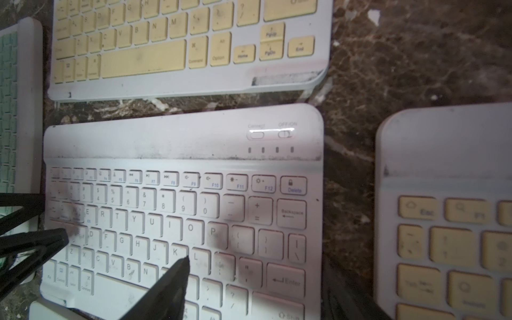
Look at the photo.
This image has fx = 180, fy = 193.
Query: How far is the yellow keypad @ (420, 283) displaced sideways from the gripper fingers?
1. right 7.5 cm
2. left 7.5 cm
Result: 1
